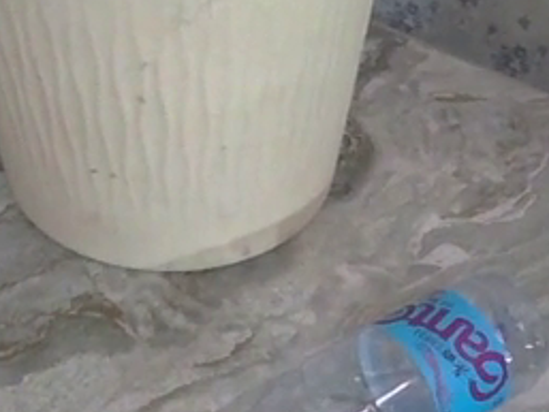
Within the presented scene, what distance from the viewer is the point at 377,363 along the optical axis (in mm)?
416

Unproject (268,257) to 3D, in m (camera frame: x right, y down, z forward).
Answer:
(-0.003, 0.033, 0.541)

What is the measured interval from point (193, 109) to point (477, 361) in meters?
0.189

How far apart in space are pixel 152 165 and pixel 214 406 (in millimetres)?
133

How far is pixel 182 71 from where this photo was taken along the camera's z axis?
414mm

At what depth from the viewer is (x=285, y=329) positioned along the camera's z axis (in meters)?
0.499

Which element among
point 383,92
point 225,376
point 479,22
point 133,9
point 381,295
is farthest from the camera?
point 479,22

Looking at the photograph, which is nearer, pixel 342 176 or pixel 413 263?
pixel 413 263

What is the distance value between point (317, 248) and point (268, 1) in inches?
7.81

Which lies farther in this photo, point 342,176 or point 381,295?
point 342,176

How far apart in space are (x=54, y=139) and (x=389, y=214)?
0.229 meters

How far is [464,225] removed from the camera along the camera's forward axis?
1.886ft

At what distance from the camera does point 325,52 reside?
1.480ft

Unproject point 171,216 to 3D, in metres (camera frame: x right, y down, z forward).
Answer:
(-0.057, 0.006, 0.489)

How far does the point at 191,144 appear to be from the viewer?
449 millimetres

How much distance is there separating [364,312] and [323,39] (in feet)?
0.558

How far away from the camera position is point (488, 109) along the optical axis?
0.676 m

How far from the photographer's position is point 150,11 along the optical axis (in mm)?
387

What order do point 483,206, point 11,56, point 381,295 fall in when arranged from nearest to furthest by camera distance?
point 11,56 < point 381,295 < point 483,206

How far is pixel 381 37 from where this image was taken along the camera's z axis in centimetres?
74.8

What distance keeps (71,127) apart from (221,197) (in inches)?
3.48

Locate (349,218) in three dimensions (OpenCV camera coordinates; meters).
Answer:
(0.052, 0.009, 0.572)

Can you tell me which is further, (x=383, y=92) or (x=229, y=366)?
(x=383, y=92)
